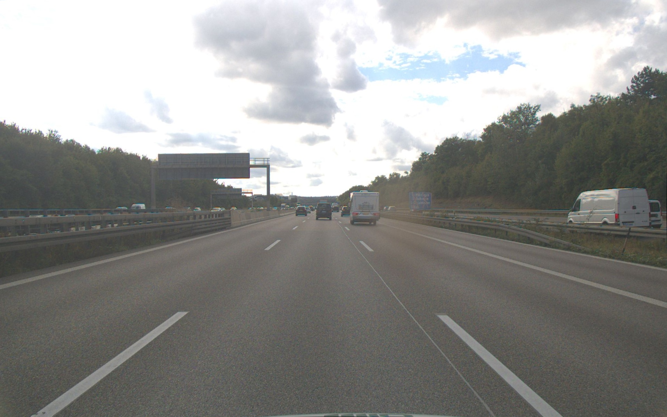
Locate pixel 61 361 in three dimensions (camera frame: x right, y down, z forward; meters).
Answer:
(-2.71, 1.45, 5.48)

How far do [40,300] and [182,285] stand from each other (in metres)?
2.48

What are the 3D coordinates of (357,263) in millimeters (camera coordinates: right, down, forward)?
(517, 1517, 15277)

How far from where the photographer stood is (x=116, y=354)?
5807 mm

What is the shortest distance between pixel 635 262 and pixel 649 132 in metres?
52.3

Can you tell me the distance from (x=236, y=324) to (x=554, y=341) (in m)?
3.92

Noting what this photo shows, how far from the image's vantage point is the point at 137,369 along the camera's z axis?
5300 mm

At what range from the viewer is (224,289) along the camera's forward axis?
10356 millimetres

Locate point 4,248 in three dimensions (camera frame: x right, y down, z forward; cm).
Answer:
(-730, 90, 1224)

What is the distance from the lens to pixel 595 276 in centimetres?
1282

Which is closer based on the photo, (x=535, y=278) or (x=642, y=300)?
(x=642, y=300)

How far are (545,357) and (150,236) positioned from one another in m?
21.0

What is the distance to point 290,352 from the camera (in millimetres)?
5915

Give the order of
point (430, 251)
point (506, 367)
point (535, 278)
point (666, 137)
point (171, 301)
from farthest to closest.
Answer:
point (666, 137), point (430, 251), point (535, 278), point (171, 301), point (506, 367)

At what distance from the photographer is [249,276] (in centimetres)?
1240

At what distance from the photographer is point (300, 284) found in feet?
36.1

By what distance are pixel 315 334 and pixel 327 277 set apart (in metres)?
5.47

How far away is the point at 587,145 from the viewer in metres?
69.4

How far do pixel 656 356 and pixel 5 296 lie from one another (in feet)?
31.5

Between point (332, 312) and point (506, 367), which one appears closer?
point (506, 367)

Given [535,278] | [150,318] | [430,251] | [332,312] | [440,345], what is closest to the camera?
[440,345]

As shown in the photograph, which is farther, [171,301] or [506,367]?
[171,301]

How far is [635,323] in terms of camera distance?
7.60 metres
